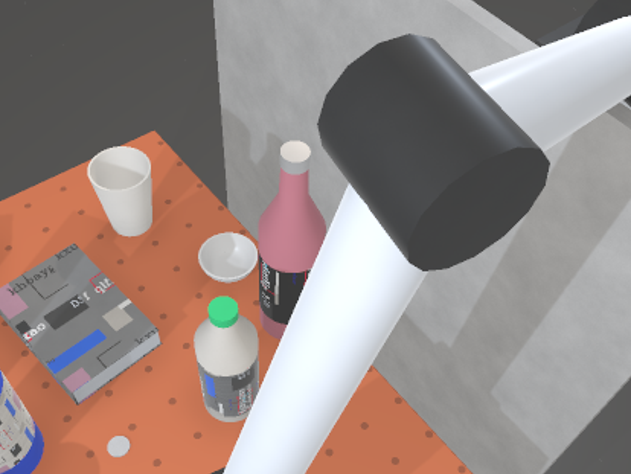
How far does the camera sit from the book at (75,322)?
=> 87.4 cm.
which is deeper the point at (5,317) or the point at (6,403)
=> The point at (5,317).
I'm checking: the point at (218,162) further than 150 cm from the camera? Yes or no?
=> Yes.
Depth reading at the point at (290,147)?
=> 70.6 cm.
